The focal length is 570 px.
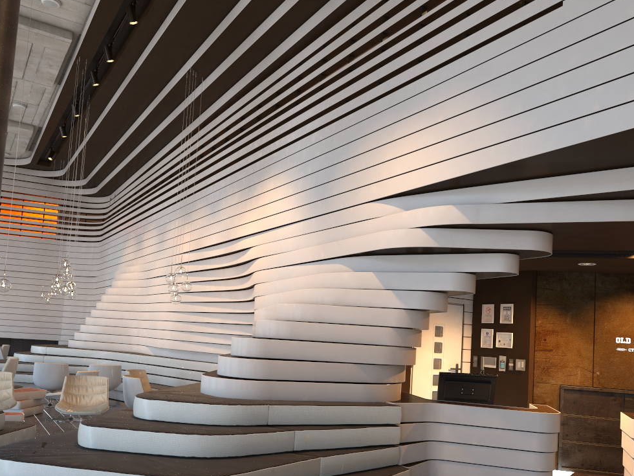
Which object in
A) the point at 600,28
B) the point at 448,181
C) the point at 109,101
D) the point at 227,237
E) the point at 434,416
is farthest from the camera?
the point at 109,101

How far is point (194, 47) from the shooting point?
29.6 feet

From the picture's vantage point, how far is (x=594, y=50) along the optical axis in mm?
3970

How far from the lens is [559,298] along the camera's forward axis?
742 cm

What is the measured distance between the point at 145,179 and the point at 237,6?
7.13 metres

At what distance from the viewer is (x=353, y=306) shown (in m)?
5.69

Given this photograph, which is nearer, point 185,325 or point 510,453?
point 510,453

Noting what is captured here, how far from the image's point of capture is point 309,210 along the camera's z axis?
6840 millimetres

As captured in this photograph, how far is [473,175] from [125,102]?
331 inches

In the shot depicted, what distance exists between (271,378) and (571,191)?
289cm

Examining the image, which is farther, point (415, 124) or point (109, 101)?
point (109, 101)

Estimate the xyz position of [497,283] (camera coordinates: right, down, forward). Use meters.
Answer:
(2.50, 0.64, 7.95)

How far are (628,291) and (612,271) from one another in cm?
34

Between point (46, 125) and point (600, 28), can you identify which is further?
point (46, 125)

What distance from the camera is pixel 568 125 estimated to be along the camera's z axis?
13.2ft

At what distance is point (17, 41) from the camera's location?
9.67 m

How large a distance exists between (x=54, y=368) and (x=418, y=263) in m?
7.10

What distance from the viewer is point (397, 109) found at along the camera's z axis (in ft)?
18.7

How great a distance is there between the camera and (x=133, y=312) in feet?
40.7

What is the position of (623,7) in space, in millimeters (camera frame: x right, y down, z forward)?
(1957, -1461, 3850)

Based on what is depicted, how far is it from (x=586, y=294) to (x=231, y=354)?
477cm

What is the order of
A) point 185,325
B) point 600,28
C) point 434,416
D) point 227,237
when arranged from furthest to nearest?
point 185,325, point 227,237, point 434,416, point 600,28

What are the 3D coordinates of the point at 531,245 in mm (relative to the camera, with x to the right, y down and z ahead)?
(1851, 72, 4975)
